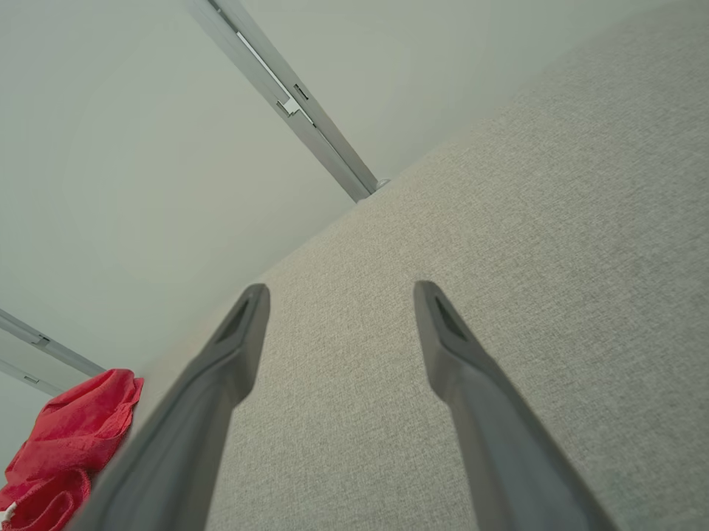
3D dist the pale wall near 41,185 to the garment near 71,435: 539 millimeters
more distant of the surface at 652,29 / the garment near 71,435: The garment near 71,435
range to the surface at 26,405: 833 millimeters
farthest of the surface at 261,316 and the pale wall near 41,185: The pale wall near 41,185
